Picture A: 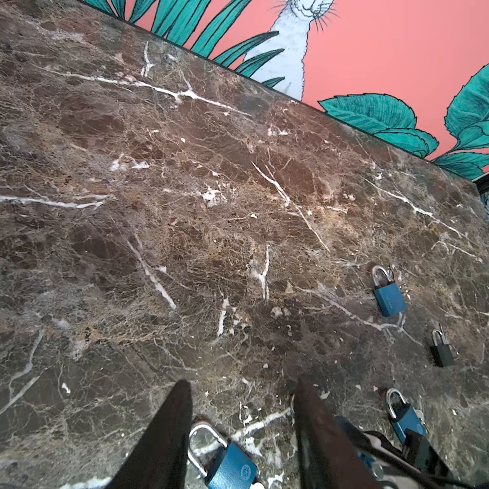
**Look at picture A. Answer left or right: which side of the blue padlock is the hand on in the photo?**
left

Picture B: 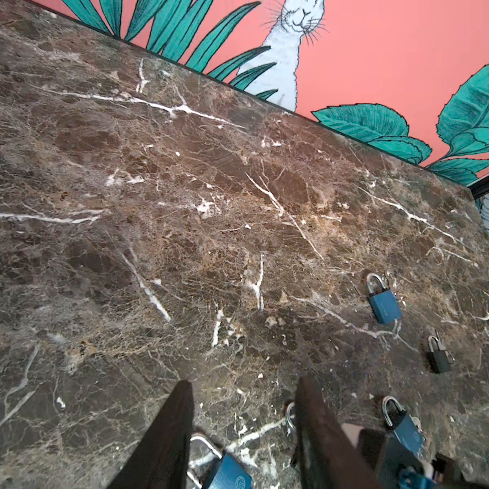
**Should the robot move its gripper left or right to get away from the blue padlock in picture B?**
left

